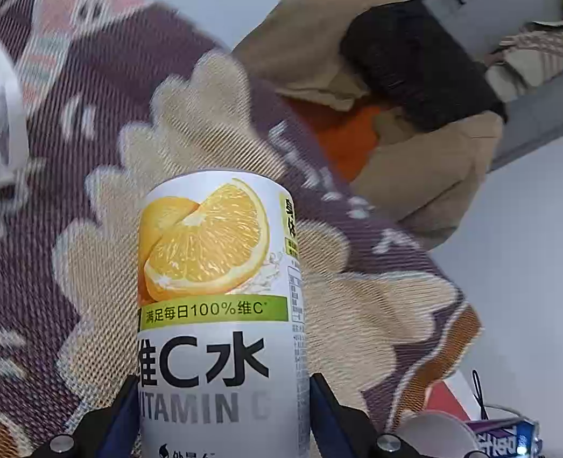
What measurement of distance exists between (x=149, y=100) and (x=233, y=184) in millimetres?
130

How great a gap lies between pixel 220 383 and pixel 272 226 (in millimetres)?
52

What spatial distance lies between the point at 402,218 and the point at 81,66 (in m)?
0.543

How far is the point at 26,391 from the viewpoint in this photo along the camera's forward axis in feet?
0.317

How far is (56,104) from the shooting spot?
156 millimetres

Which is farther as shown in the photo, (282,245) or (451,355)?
(451,355)

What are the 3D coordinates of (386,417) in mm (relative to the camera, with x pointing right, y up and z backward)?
(90, -143, -223)

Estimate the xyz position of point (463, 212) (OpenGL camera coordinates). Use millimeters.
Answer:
(334, 45, -541)

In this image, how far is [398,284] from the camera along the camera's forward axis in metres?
0.228

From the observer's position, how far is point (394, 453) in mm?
66

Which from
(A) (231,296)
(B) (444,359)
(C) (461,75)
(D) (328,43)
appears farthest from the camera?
(D) (328,43)

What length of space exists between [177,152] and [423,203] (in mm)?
475

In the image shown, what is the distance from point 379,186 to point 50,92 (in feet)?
1.734

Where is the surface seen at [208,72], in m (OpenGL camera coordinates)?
(-0.044, 0.107, -0.202)

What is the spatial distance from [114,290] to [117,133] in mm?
98

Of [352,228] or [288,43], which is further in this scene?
[288,43]

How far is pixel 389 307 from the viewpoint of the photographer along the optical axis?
228mm

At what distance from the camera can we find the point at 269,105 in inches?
9.00

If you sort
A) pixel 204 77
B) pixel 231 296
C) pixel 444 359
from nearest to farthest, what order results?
pixel 231 296, pixel 204 77, pixel 444 359

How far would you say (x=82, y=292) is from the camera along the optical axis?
5.18 inches

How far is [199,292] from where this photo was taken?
0.303 ft

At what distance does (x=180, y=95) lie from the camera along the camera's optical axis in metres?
0.195

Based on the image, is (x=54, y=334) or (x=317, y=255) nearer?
(x=54, y=334)
